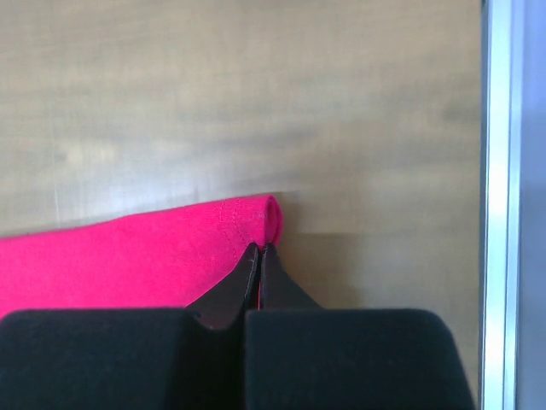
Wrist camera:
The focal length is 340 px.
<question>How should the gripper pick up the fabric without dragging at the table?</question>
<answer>Pinch a raised fold near the edge of the fabric and lift it straight up gently.</answer>
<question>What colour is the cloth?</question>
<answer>Bright pink.</answer>
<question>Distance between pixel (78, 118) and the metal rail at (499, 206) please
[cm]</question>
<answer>21.4 centimeters</answer>
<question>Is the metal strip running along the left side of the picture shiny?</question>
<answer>The metal strip is shiny, but it runs along the right side of the picture, not the left.</answer>
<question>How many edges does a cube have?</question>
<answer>A cube has twelve edges.</answer>
